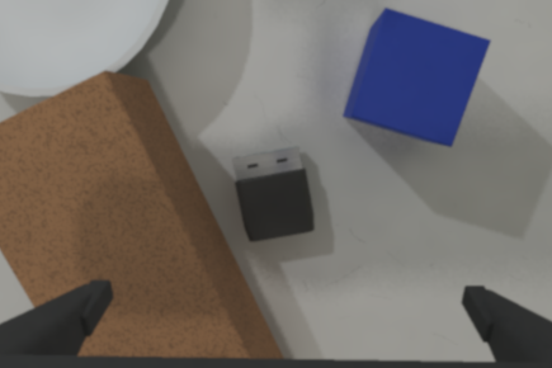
To bring the tool in line with the box @ x=113, y=221, nudge it left.
The lateral offset of the cube @ x=415, y=78 from the gripper fingertips is 45 millimetres to the right.
Along the gripper's own axes, the plug @ x=273, y=194 is offset from the fingertips by 7 millimetres to the left, 6 millimetres up and 63 millimetres forward.
The gripper's vertical error to the cube @ x=415, y=78, expressed in its own frame, is 58 millimetres up.
The box @ x=113, y=221 lies at roughly 166 millimetres from the camera.
Along where the gripper points, the separation between its tips and the cube @ x=415, y=78 is 46 millimetres.
